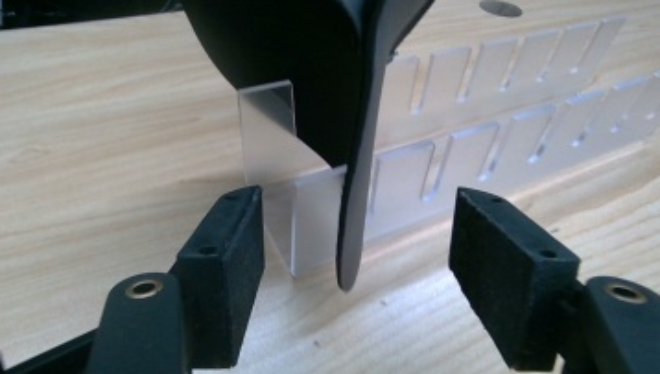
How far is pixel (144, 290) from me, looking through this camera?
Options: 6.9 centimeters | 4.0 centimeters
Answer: 6.9 centimeters
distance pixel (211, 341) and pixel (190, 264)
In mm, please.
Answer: 17 millimeters
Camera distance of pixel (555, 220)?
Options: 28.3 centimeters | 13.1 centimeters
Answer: 28.3 centimeters
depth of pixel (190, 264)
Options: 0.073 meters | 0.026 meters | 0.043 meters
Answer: 0.073 meters
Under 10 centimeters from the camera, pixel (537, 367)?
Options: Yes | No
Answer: Yes
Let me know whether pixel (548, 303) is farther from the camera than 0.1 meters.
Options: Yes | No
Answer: No
